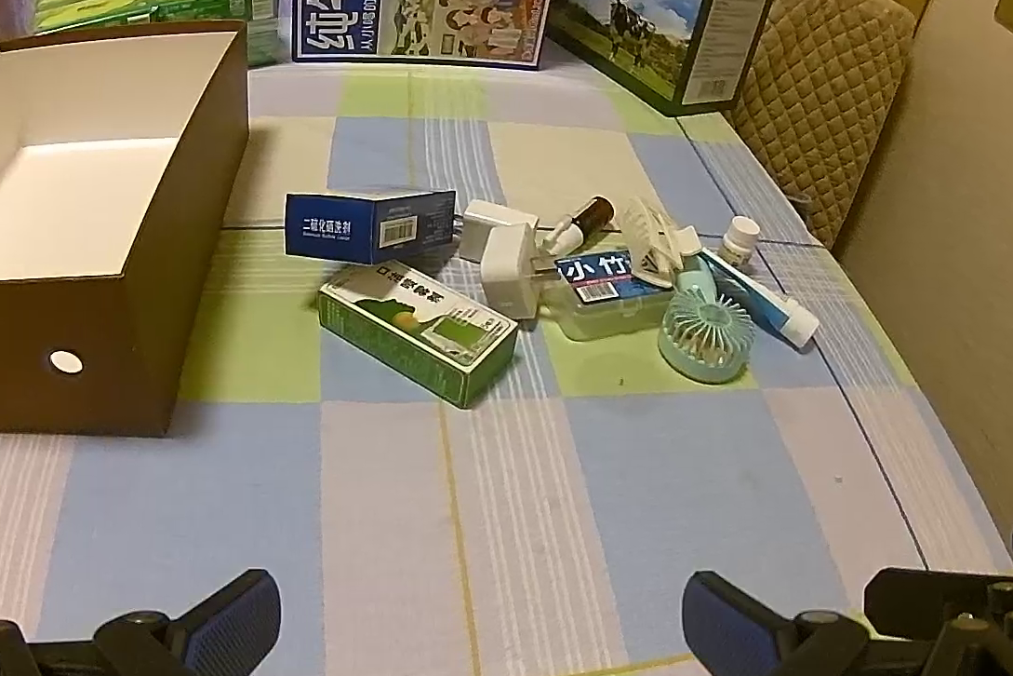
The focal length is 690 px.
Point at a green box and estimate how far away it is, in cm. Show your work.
Pixel: (419, 331)
Edge pixels: (336, 273), (499, 375)
Size in pixels = sqrt((499 - 336)^2 + (375 - 273)^2) = 192 px
Actual size ≈ 12.3 cm
Distance = focal length * actual size / size in pixels = 690 * 12.3 / 192 = 44.2 cm
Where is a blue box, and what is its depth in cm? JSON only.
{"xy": [370, 224], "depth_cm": 38.3}
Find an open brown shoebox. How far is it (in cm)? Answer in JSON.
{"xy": [35, 229], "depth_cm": 46.0}
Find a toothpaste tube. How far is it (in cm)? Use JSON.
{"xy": [756, 294], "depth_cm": 48.3}
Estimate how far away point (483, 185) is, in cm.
56.7
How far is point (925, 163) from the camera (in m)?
0.921
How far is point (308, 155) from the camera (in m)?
0.565
